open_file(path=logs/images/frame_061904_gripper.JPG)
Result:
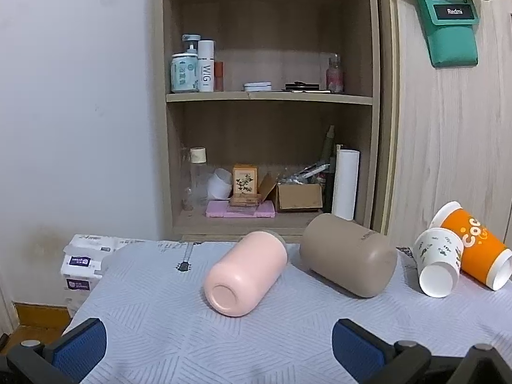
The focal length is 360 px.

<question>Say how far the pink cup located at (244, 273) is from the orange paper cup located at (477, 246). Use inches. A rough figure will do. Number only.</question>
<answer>13</answer>
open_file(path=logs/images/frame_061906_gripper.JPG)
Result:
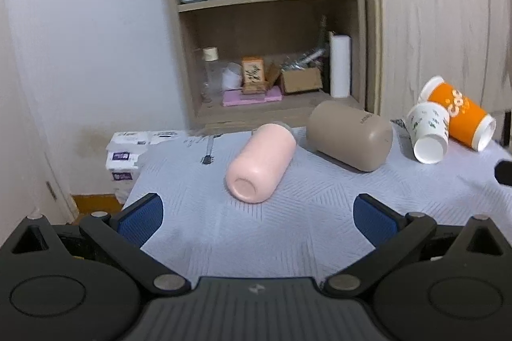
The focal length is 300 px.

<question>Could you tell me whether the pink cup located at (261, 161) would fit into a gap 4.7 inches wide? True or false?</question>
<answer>True.</answer>
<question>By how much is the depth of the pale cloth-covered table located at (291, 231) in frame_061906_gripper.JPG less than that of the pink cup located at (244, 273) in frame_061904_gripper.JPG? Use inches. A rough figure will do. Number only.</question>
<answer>2</answer>
